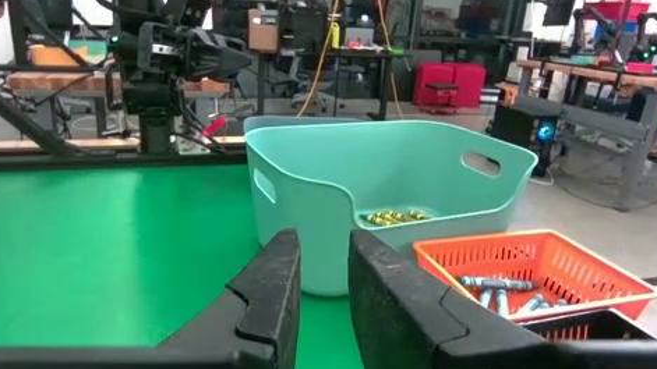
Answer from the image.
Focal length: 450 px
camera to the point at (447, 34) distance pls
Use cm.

Around 539.6 cm

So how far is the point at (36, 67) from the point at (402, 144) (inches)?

Around 64.6 in

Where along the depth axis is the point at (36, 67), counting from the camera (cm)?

Around 162.5 cm

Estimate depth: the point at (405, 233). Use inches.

Around 15.6 in

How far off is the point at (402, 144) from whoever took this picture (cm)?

Around 58.2 cm

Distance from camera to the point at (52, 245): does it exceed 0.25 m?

Yes

